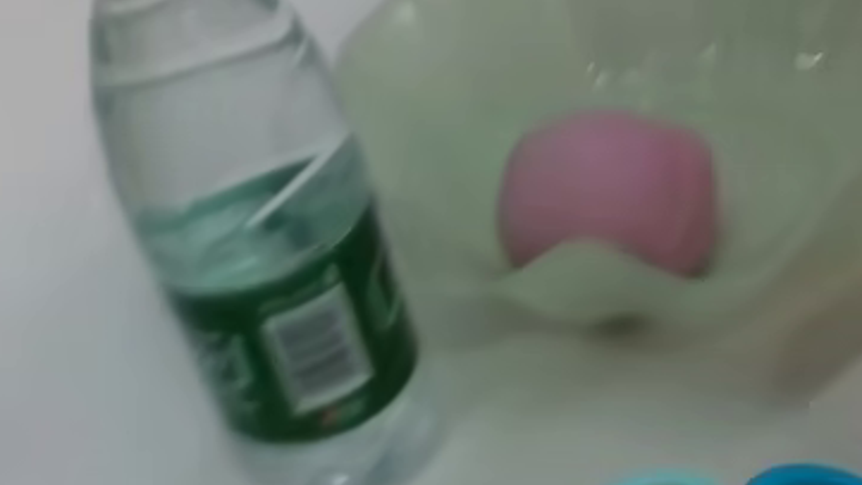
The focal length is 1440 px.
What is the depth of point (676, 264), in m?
0.412
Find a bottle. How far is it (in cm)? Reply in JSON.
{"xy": [232, 158], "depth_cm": 33.3}
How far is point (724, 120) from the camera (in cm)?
48.6
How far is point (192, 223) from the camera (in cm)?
33.9
